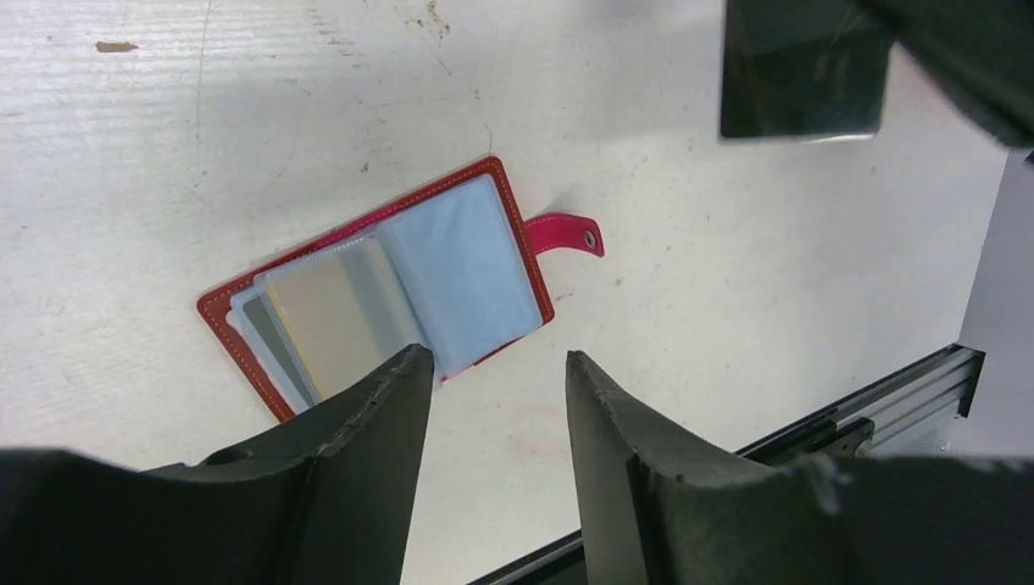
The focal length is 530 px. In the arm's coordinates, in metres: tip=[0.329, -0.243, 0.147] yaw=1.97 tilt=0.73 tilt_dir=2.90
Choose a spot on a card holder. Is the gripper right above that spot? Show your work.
Card holder: pixel (450, 237)
Going straight down, the gripper lands at: (380, 257)
Error right in the image ≈ 0.035 m
Error up in the image ≈ 0.008 m
Image right, in the arm's axes = (cos(yaw), sin(yaw)) = (cos(1.97), sin(1.97)) = (-0.389, 0.921)
Image up, in the arm's axes = (-sin(yaw), cos(yaw)) = (-0.921, -0.389)
Move = error right · image right + error up · image up = 0.035 · (-0.389, 0.921) + 0.008 · (-0.921, -0.389) = (-0.021, 0.029) m
Goal = tip + move = (0.329, -0.243) + (-0.021, 0.029) = (0.308, -0.214) m
Distance to move = √((-0.021)² + 0.029²) = 0.036 m
Lined up (within 0.02 m)? 0.036 ≥ 0.02, so no
